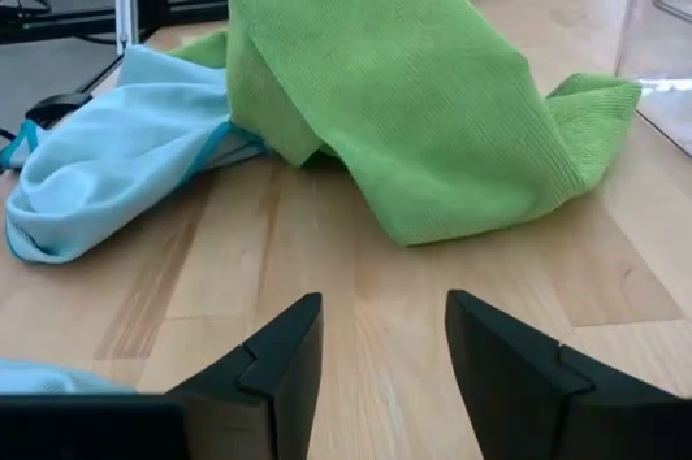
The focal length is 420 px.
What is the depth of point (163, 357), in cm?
18.9
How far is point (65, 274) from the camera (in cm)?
23.6
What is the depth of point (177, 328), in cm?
20.2
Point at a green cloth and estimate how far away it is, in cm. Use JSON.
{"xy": [388, 79], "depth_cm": 21.0}
